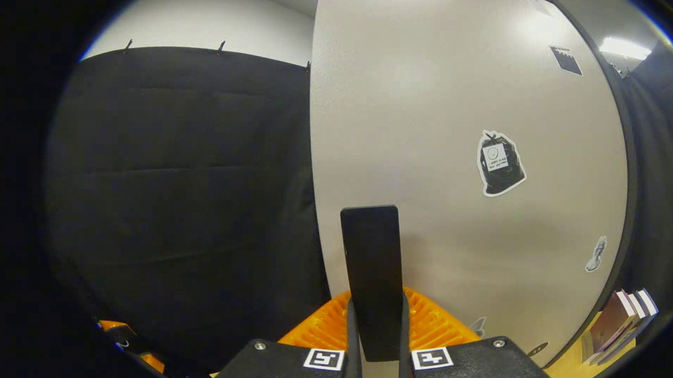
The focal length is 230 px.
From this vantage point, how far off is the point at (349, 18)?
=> Around 0.160 m
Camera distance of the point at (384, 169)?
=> Around 0.158 m
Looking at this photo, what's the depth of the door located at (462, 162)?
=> Around 0.131 m
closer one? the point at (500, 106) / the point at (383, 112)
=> The point at (500, 106)
